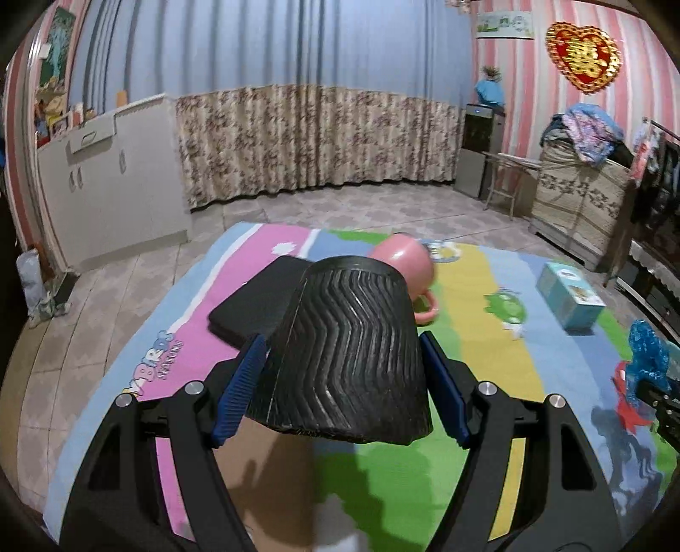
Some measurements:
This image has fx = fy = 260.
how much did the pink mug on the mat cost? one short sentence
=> Can't tell the mug's price from a photo.
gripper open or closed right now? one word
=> Closed
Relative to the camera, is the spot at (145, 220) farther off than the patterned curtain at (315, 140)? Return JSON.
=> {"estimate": false}
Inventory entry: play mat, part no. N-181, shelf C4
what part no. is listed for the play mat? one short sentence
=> The play mat's part no. is N-181.
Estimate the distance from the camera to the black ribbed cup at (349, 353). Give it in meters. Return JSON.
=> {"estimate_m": 0.08}
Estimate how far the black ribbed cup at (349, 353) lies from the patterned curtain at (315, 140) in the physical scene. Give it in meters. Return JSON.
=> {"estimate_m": 2.28}
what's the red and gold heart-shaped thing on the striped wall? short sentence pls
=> It's a wall decoration with a gold character in the middle.
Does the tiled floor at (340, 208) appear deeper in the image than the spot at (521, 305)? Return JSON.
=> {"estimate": true}
